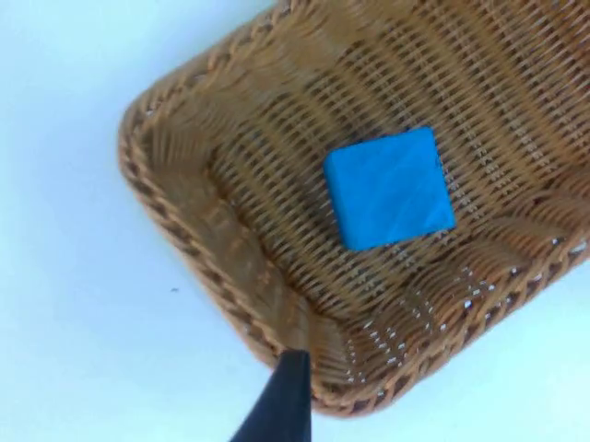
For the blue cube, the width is 2.1 in.
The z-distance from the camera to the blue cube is 10.6 in.
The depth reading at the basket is 11.4 in.
